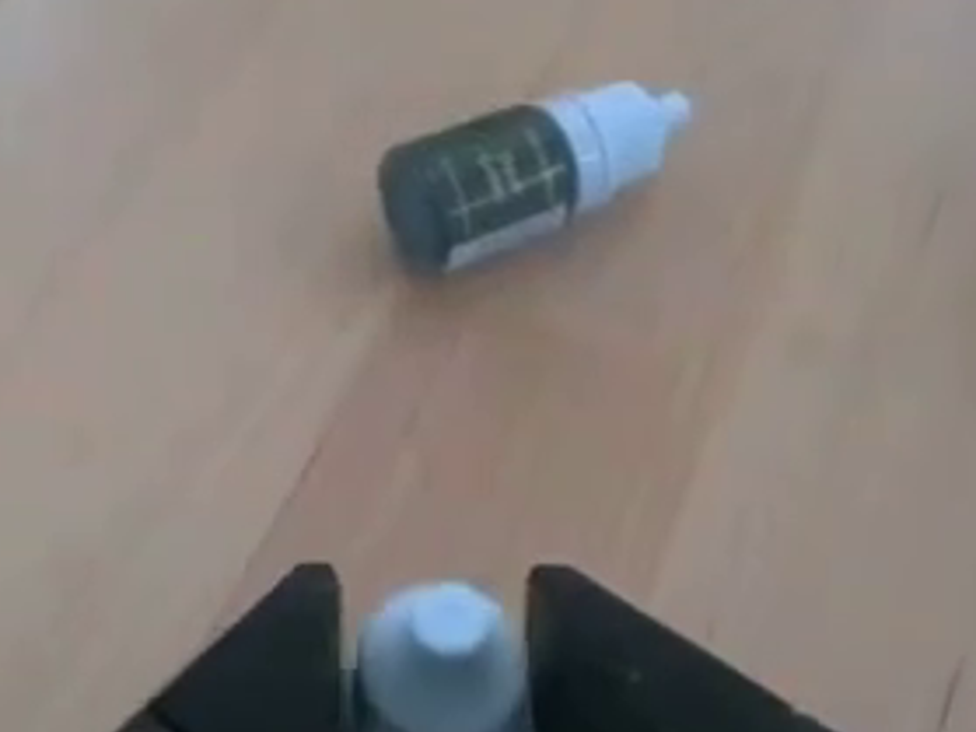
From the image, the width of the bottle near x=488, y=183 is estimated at 18 mm.
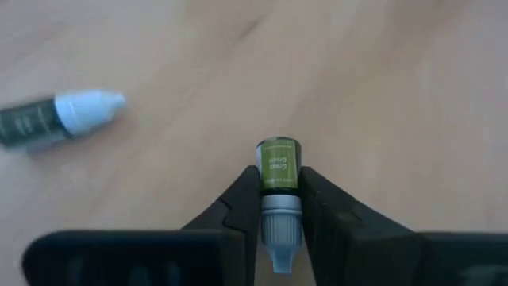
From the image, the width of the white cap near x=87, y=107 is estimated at 16 mm.
